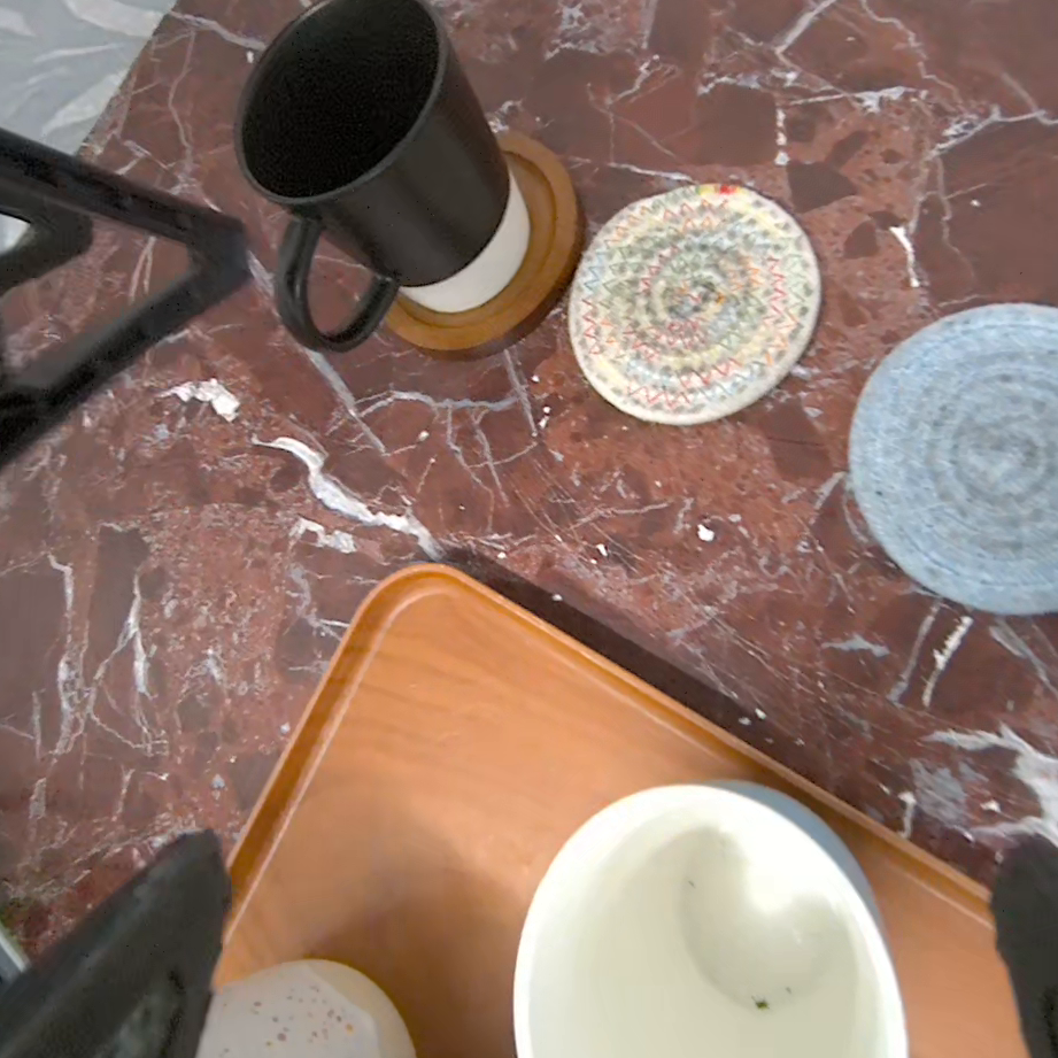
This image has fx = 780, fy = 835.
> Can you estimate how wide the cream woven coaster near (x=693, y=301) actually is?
10.8 cm
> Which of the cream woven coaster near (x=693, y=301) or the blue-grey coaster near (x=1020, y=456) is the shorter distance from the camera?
the blue-grey coaster
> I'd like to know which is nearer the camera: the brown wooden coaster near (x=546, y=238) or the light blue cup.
the light blue cup
